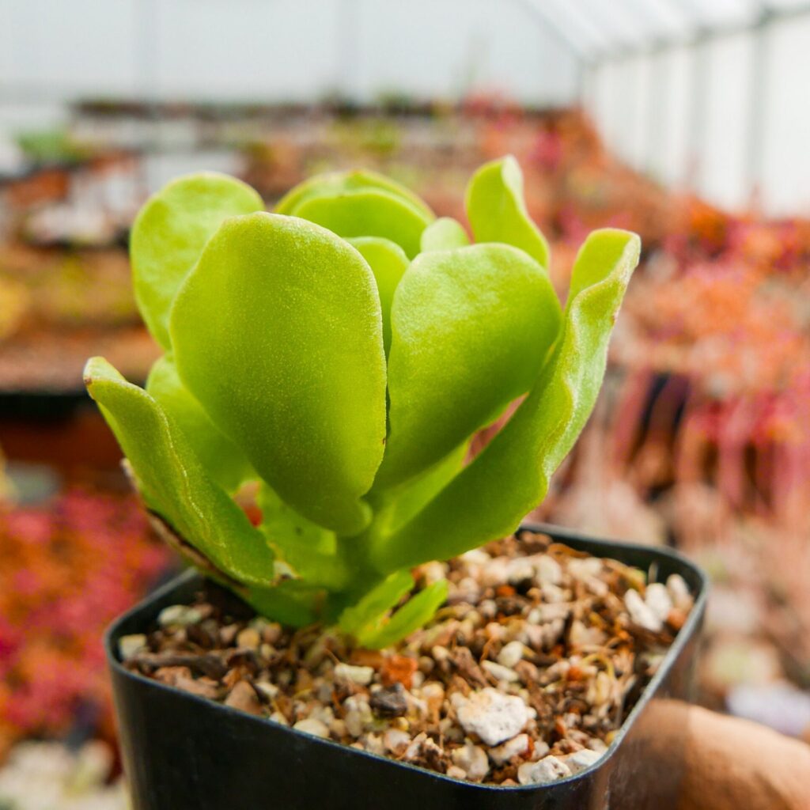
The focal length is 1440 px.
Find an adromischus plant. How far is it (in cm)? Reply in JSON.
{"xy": [352, 384], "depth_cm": 16.5}
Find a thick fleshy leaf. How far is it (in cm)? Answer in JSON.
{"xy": [530, 425], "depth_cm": 17.3}
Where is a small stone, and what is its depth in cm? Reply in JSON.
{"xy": [493, 715], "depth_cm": 17.6}
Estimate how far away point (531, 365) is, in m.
0.18
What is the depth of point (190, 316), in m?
0.17
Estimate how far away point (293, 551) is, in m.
0.19
